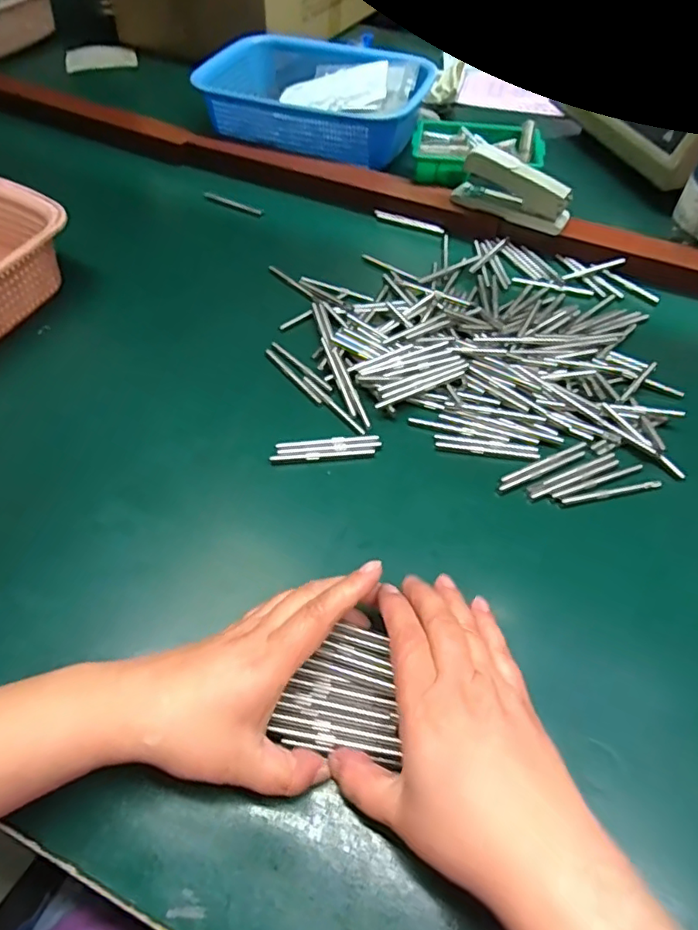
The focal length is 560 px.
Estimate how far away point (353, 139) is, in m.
0.731
